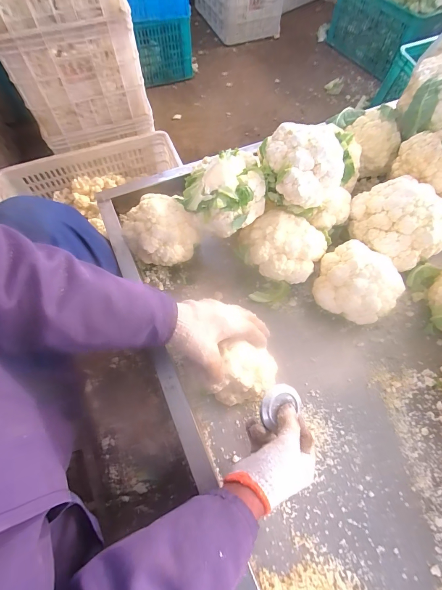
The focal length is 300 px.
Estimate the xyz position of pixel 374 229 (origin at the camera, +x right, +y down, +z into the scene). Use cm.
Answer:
(30.3, -12.8, 59.6)

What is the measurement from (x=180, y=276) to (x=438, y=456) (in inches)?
21.89

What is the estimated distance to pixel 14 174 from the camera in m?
0.862

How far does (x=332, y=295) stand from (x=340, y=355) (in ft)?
0.386

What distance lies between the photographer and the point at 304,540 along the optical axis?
44.5 cm

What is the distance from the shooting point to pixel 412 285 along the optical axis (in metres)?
0.630

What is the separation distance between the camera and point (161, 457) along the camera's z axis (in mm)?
761

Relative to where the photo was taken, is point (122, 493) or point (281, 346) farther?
point (122, 493)

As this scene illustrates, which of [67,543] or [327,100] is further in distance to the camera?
[327,100]

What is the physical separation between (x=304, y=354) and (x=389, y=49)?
5.526 feet

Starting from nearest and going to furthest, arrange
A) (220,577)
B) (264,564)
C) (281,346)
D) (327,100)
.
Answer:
(220,577), (264,564), (281,346), (327,100)

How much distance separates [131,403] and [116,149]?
0.745 metres

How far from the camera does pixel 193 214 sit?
0.540 m

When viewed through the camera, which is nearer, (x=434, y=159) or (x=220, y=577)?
(x=220, y=577)

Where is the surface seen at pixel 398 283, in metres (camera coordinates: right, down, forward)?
(0.322, -0.022, 0.547)

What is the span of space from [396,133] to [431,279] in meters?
0.349

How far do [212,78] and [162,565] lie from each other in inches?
70.95

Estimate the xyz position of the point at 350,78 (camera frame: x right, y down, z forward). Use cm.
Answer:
(64.0, -106.8, 149.0)

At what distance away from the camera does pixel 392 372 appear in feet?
1.815

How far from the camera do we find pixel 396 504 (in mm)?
465

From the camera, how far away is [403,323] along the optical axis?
1.962 ft

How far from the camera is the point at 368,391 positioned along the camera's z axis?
0.541 m

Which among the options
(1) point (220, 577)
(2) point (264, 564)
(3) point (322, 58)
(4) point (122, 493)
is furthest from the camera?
(3) point (322, 58)
